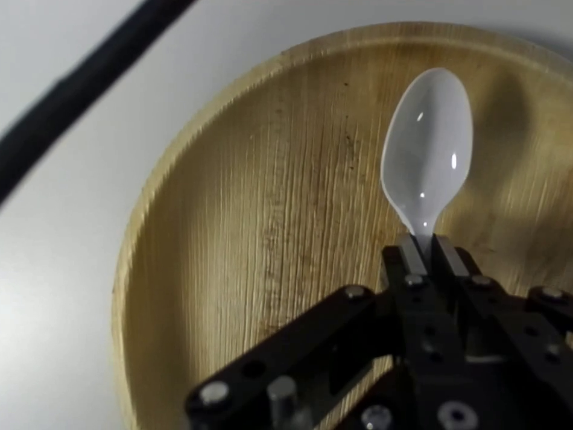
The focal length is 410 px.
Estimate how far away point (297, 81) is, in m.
0.182
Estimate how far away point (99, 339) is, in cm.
20.7
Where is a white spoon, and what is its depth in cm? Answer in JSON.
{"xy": [427, 144], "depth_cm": 16.8}
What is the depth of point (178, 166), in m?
0.184
